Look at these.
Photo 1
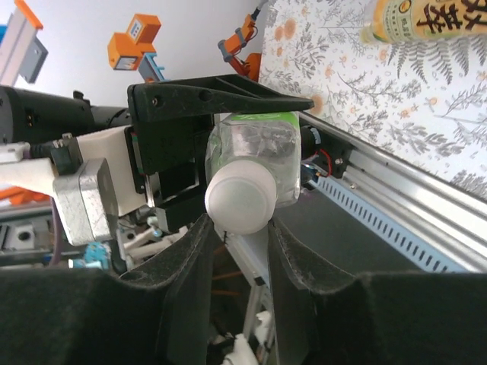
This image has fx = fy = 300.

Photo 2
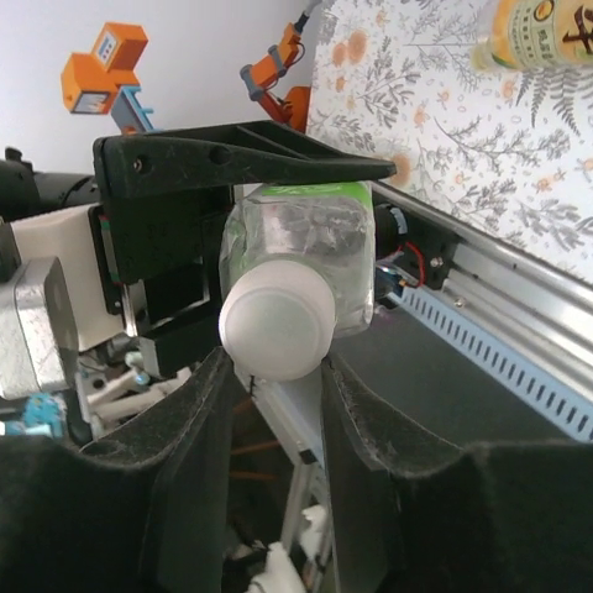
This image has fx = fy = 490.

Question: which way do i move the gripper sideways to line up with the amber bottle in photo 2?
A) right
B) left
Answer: A) right

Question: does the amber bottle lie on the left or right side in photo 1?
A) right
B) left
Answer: A) right

